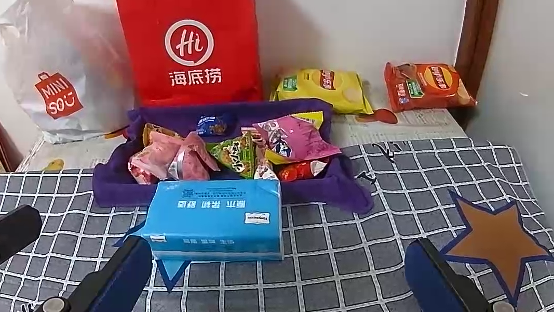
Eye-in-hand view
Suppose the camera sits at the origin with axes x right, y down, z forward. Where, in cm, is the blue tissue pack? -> (-6.5, 7.4, 33.5)
